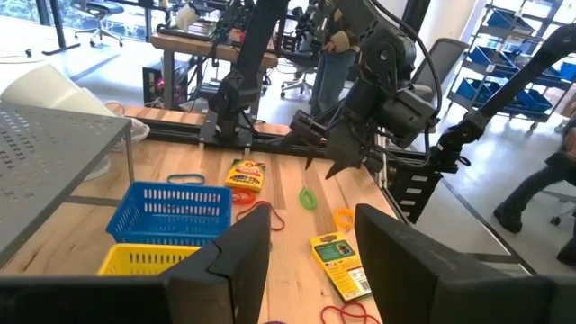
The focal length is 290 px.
**Quick one: the spot at pixel x=93, y=85 nearer the lens than the spot at pixel x=129, y=209? Return a boolean.**
False

**Assess if the spot at pixel x=265, y=14 is at a larger distance from the camera than the spot at pixel x=440, y=25. Return a boolean.**
False

**Tell me which of the spot at pixel x=553, y=93 and the spot at pixel x=98, y=225 is more distant from the lens.**
spot at pixel x=553, y=93

